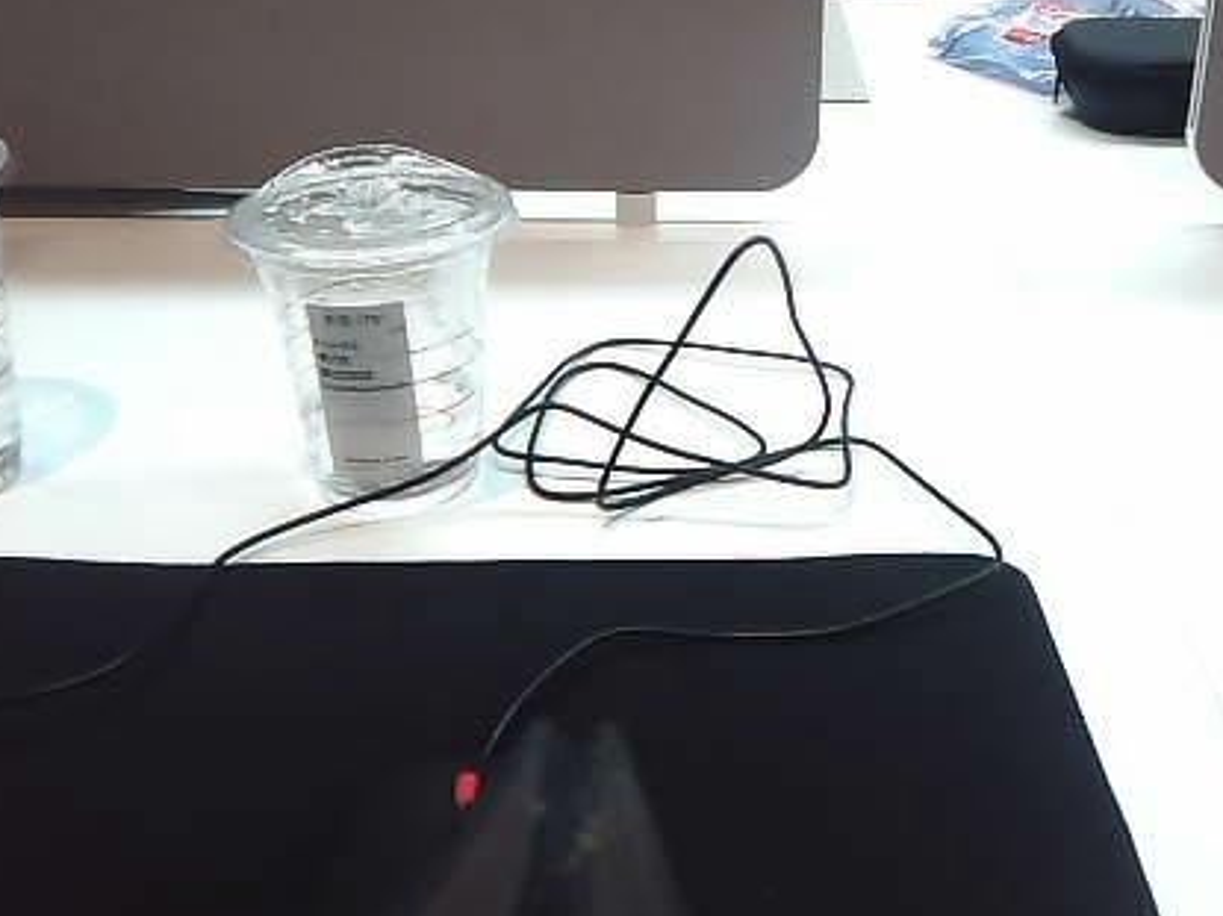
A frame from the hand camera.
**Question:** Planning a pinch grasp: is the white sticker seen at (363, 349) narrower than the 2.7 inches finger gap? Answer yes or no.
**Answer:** Yes

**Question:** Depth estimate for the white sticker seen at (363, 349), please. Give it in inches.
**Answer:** About 17.5 inches.

